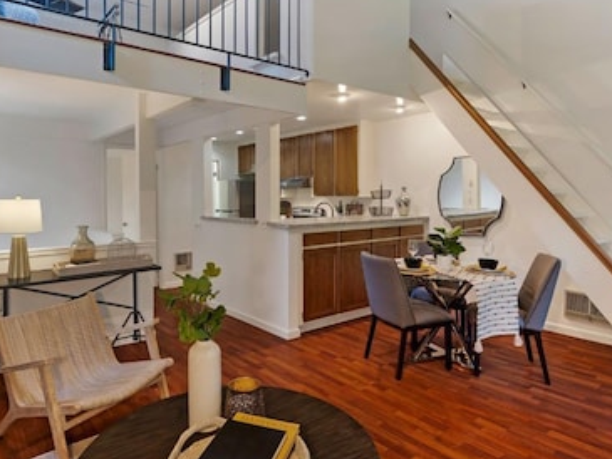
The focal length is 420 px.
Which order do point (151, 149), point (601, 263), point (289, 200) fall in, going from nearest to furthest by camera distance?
point (601, 263), point (151, 149), point (289, 200)

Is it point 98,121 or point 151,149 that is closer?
point 151,149

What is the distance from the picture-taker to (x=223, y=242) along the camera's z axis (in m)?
4.74

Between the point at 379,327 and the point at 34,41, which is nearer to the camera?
the point at 34,41

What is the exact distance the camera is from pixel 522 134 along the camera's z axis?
436 centimetres

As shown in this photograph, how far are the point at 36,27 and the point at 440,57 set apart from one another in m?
4.25

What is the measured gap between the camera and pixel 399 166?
549 centimetres

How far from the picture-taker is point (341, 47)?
12.4ft

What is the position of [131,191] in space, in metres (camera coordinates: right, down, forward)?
(-2.73, -0.61, 6.29)

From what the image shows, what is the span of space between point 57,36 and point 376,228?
349cm

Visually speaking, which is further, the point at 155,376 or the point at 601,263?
the point at 601,263

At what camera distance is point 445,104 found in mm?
4094

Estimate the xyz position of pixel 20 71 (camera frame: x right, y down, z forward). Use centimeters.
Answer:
(-180, -100, 244)

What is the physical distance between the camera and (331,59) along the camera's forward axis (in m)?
3.70

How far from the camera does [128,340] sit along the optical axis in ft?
12.5

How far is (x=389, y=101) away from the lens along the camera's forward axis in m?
4.51

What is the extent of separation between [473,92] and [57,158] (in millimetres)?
5298

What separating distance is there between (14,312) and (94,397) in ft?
5.36

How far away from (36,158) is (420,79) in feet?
15.9

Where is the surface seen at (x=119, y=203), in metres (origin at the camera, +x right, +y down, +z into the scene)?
(-2.92, -0.43, 6.30)

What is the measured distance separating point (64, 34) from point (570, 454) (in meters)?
3.78

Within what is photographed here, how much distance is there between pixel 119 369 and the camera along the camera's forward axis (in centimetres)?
253

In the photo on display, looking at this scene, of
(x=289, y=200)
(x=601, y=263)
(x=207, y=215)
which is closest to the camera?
(x=601, y=263)
